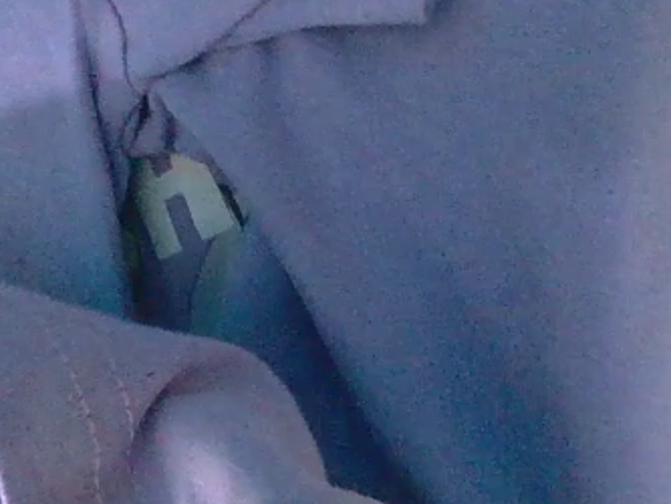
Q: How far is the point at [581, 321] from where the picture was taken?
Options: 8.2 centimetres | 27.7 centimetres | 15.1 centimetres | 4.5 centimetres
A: 15.1 centimetres
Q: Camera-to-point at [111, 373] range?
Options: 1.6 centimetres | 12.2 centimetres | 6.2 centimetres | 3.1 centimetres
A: 12.2 centimetres
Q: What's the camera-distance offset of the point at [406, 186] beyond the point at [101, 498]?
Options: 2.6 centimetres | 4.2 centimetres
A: 4.2 centimetres
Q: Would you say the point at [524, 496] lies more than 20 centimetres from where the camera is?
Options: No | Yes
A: No
